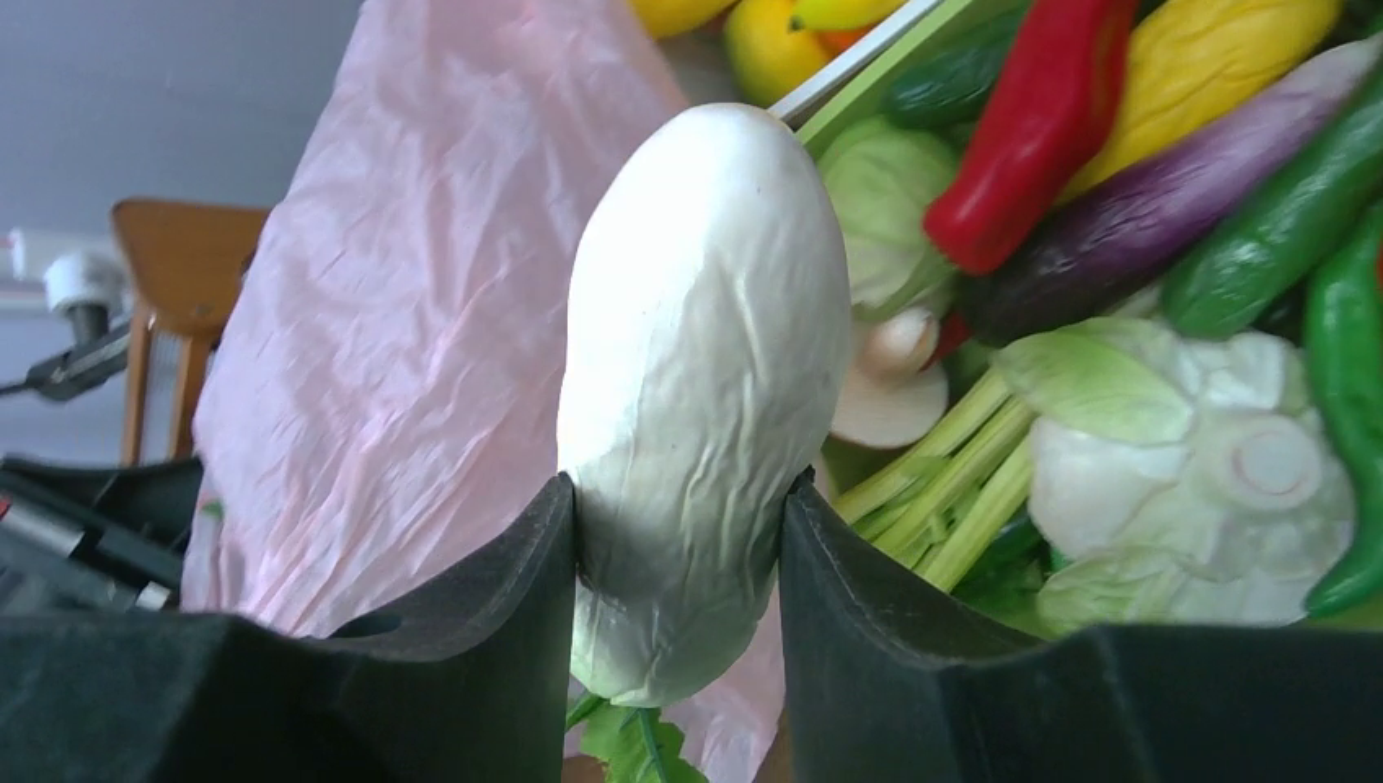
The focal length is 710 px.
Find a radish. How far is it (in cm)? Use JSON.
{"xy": [708, 302], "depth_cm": 10.9}
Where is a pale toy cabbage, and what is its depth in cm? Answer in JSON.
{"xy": [1188, 504], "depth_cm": 23.0}
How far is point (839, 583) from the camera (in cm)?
8.8
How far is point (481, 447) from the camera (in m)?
0.20
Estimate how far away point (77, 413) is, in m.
0.77
